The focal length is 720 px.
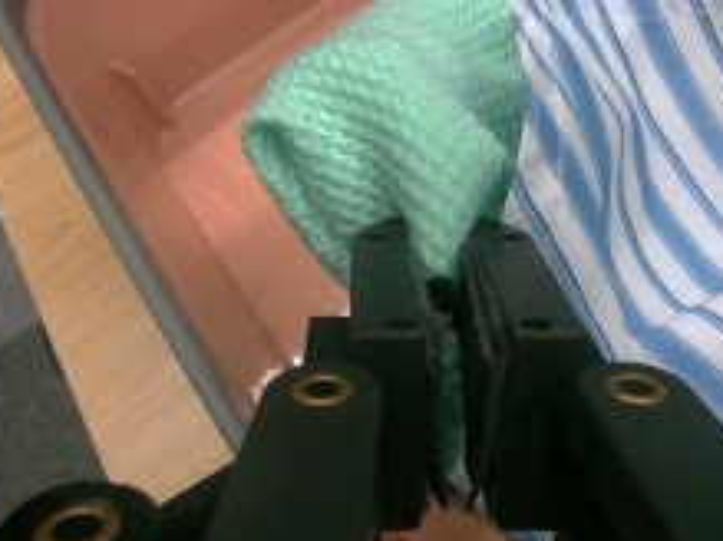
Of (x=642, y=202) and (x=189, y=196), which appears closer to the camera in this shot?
(x=642, y=202)

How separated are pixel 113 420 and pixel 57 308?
0.163ft

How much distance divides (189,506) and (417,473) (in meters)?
0.027

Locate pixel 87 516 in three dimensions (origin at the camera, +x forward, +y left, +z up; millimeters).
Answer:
(61, 23, -21)

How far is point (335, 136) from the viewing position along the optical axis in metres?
0.096

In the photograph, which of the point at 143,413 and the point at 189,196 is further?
the point at 189,196

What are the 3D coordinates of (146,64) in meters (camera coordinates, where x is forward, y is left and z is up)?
(0.258, 0.076, 0.073)

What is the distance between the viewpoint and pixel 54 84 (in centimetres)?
19.5

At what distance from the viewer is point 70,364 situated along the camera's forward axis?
0.246m

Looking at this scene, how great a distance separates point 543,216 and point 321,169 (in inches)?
1.24

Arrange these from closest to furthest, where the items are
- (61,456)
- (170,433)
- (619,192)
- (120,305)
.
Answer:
(619,192)
(170,433)
(120,305)
(61,456)

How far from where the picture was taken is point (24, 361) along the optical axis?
1027 millimetres

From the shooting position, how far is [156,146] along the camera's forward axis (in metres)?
0.272

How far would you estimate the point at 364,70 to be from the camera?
9.4 cm

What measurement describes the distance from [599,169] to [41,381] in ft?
3.413

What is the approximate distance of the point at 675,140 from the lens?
11.0 cm

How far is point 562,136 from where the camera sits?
0.331 feet

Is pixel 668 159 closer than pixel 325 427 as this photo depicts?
No

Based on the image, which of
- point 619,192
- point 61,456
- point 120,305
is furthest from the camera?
point 61,456

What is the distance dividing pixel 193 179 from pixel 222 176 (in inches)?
0.45

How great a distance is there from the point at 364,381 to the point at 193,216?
195 mm

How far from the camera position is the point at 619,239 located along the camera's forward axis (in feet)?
0.342

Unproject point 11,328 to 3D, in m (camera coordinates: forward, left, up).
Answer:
(1.052, 0.509, -0.085)
